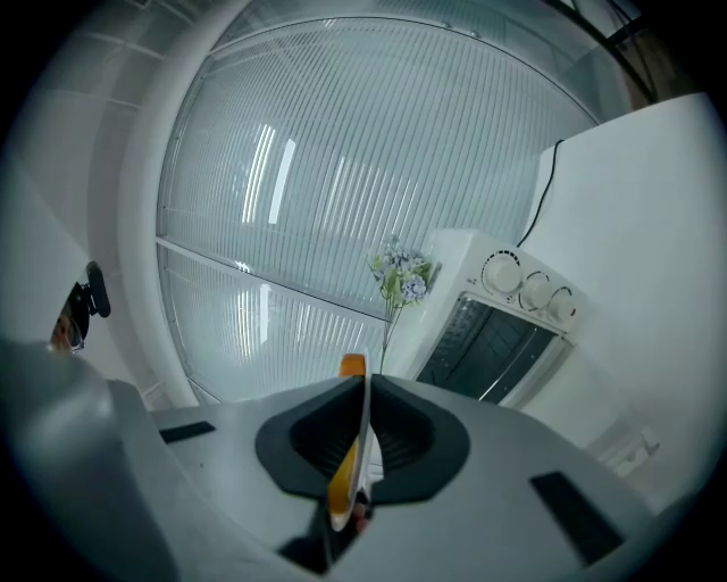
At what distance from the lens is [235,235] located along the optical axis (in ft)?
1.694

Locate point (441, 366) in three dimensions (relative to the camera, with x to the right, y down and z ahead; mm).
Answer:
(249, 249, 513)

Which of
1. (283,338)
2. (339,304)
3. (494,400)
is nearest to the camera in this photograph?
(494,400)

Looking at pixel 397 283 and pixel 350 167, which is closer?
pixel 397 283

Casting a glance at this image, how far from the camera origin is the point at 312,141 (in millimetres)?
395

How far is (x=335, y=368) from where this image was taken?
62.7cm

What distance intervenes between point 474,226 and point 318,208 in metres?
0.445

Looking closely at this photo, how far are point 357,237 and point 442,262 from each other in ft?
0.965

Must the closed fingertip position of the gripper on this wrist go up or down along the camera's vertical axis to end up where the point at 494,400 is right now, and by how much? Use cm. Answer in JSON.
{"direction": "down", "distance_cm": 17.7}

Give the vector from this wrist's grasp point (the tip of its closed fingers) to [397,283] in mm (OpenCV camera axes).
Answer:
(58, -66, 169)

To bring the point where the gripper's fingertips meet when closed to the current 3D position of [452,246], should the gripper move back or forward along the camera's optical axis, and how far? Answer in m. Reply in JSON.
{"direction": "forward", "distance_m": 0.106}

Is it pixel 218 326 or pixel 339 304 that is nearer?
pixel 339 304

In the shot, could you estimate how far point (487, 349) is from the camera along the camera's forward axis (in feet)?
1.171

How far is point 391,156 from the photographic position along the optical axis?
386 mm

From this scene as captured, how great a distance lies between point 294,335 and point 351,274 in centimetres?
32.9

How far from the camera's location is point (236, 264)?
54.8 centimetres

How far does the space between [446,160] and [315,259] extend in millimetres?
473

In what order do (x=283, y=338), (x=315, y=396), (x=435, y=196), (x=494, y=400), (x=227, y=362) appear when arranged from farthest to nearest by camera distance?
(x=227, y=362)
(x=283, y=338)
(x=435, y=196)
(x=494, y=400)
(x=315, y=396)

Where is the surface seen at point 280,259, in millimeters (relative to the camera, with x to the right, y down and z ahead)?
(-283, -105, 522)

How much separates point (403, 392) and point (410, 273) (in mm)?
216

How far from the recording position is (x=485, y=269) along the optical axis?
0.554ft

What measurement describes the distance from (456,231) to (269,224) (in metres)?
0.533

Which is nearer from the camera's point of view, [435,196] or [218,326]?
[435,196]

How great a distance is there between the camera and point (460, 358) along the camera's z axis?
17.84 inches

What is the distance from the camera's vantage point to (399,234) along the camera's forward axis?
0.454 meters

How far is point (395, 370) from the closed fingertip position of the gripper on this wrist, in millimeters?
210

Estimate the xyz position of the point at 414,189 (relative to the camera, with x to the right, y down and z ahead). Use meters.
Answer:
(0.129, -0.276, 0.411)
